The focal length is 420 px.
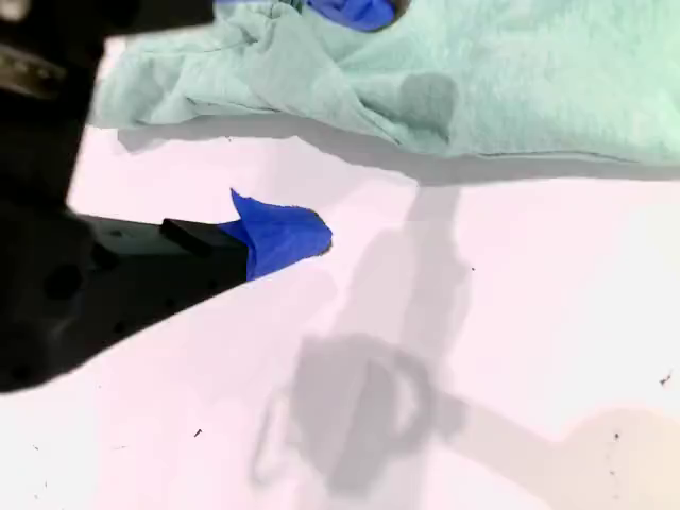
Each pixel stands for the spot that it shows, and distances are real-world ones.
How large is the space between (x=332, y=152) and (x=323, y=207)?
2.3 cm

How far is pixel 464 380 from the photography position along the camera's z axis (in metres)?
0.12

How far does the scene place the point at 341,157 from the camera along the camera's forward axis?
167 millimetres

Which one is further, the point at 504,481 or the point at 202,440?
the point at 202,440

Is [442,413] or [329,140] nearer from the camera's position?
[442,413]

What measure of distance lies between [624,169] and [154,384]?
8.57 inches

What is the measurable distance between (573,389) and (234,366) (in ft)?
0.43

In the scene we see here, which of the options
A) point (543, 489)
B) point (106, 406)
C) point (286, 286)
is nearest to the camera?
point (543, 489)

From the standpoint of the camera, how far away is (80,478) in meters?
0.24

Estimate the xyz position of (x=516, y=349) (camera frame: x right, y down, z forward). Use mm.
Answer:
(48, 25, 116)

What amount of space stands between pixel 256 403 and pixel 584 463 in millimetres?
116

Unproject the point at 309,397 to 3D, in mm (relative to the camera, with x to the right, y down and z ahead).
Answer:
(-12, 51, 154)

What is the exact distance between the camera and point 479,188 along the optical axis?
0.13 meters

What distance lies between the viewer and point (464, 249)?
12.9 cm

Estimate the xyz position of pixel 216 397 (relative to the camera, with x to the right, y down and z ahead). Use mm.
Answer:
(-56, 61, 184)

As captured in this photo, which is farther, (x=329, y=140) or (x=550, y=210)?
(x=329, y=140)

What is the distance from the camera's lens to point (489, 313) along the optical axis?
122 mm

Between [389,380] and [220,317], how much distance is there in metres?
0.09

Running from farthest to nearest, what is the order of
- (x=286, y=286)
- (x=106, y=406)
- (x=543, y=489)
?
(x=106, y=406), (x=286, y=286), (x=543, y=489)

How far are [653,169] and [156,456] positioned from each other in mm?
228

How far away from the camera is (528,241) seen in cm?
11.8

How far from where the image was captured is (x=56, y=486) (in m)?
0.25

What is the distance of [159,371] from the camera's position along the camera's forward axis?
0.21 meters
